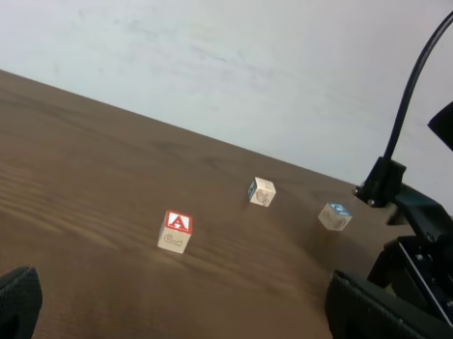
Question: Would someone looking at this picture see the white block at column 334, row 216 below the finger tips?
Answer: No

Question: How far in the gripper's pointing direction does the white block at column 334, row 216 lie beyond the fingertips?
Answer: Roughly 31.9 cm

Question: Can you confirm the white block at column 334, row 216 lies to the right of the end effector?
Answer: Yes

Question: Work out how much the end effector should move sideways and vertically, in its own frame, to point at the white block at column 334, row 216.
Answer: Right by 22.7 cm, then down by 19.0 cm

